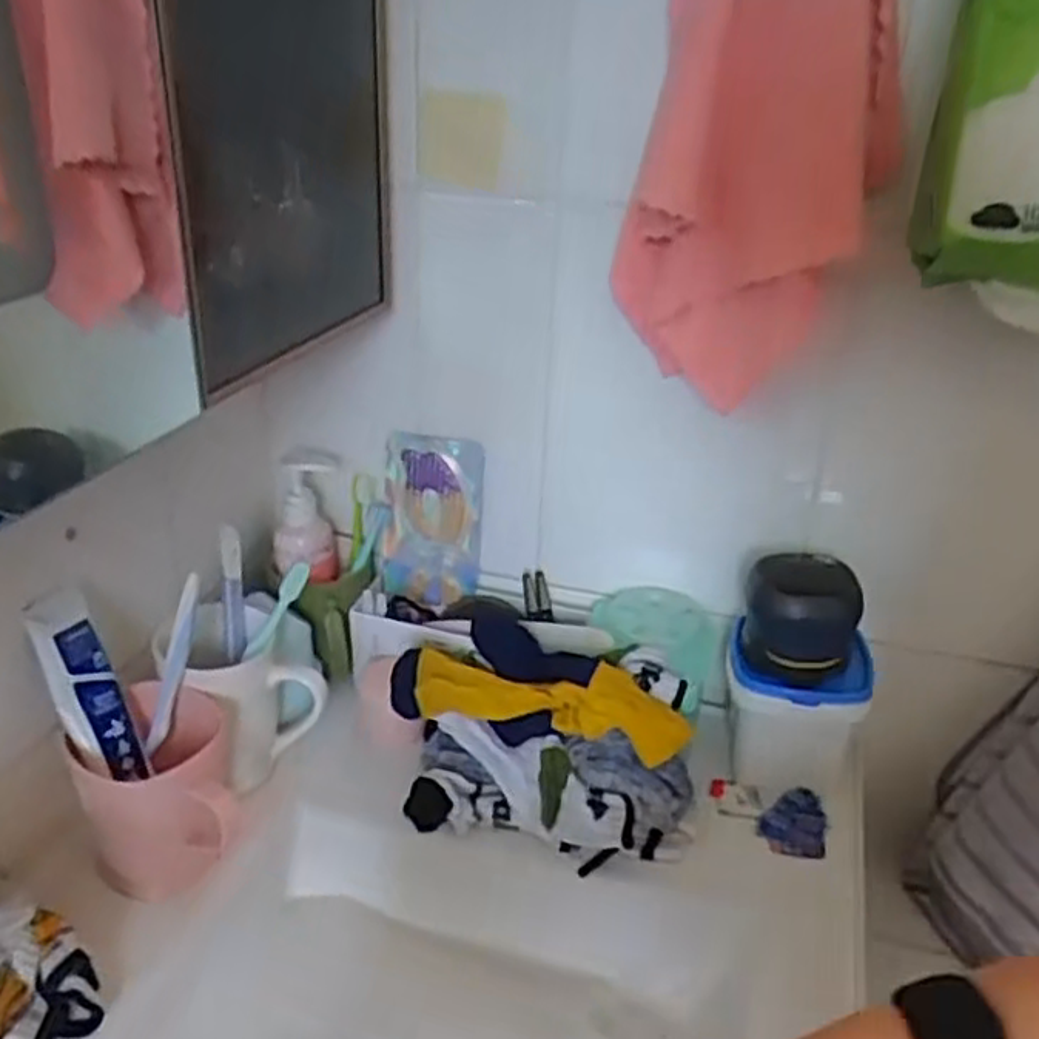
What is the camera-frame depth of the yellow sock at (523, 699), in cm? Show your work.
Edges: (390, 672), (691, 730)
Real span across the line of sight ≈ 21.4 cm
Span in the image = √((691 − 390)² + (730 − 672)²) = 307 px
Focal length ≈ 960 px
Distance from the camera = focal length × real span / span in the image = 960 × 21.4 / 307 = 66.9 cm
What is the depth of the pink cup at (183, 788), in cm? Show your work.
Edges: (149, 680), (149, 901)
Real span across the line of sight ≈ 13.8 cm
Span in the image = 901 − 680 = 221 px
Distance from the camera = focal length × real span / span in the image = 960 × 13.8 / 221 = 59.9 cm
